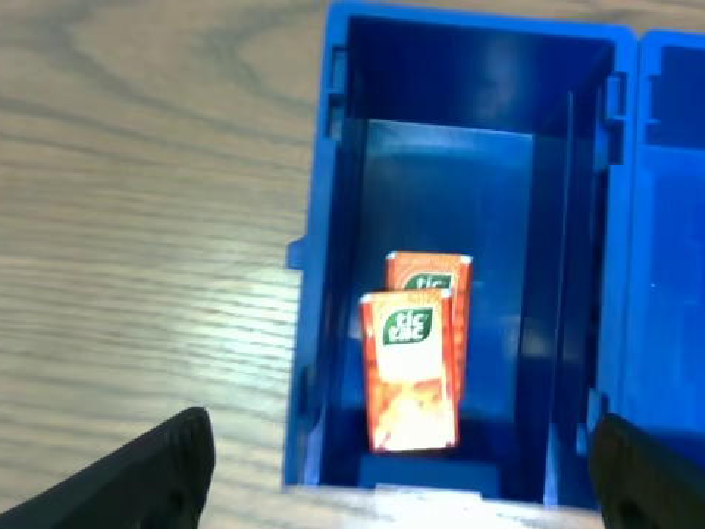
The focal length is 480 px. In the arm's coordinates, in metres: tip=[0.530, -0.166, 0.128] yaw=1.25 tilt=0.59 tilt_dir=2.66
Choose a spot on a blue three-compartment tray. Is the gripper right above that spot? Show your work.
Blue three-compartment tray: at (639, 169)
Spot straight below the gripper: (382, 383)
Offset right in the picture ≈ 0.078 m
Offset up in the picture ≈ 0.072 m
Picture right, in the arm's axes = (cos(yaw), sin(yaw)) = (cos(1.25), sin(1.25)) = (0.315, 0.949)
Picture up, in the arm's axes = (-sin(yaw), cos(yaw)) = (-0.949, 0.315)
Move = offset right * picture right + offset up * picture up = 0.078 * (0.315, 0.949) + 0.072 * (-0.949, 0.315) = (-0.044, 0.097) m
Target = tip + move = (0.530, -0.166) + (-0.044, 0.097) = (0.486, -0.069) m
Distance to move = sqrt((-0.044)^2 + 0.097^2) = 0.107 m
Lined up (within 0.02 m)? 0.107 >= 0.02, so no
